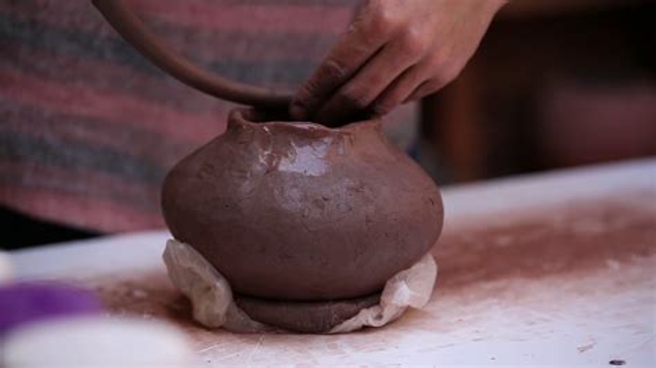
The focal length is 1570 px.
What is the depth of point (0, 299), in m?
0.72
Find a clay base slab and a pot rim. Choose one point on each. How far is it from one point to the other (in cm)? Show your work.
Clay base slab: pixel (303, 313), depth ≈ 94.0 cm
Pot rim: pixel (294, 125), depth ≈ 93.8 cm
Difference across the image ≈ 11.3 cm
Depth difference = 94.0 − 93.8 = 0.2 cm
Distance = √(difference across the image² + depth difference²) = √(11.3² + 0.2²) = 11.3 cm
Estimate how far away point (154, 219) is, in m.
1.22
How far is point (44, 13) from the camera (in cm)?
113.3
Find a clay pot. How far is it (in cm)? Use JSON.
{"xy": [303, 206], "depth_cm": 91.6}
